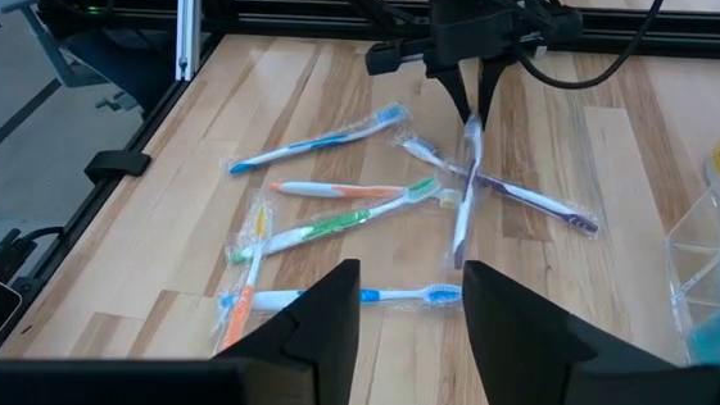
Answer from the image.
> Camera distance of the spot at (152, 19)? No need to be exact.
59 cm.
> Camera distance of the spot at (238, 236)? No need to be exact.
36 cm.
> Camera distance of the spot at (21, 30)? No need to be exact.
227 cm.
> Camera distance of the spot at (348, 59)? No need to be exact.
52 cm.
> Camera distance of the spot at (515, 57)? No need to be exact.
35 cm.
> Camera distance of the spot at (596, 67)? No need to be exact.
48 cm.
